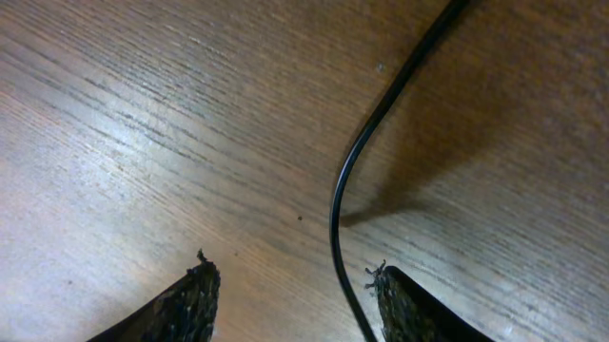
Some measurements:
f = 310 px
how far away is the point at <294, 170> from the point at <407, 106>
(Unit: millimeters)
47
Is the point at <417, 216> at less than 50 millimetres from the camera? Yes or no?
No.
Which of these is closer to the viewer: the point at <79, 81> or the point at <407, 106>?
point at <407, 106>
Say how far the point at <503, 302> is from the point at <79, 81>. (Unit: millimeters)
194
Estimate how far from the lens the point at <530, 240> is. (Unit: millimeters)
102
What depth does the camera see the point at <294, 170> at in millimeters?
119
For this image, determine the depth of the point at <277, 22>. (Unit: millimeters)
100
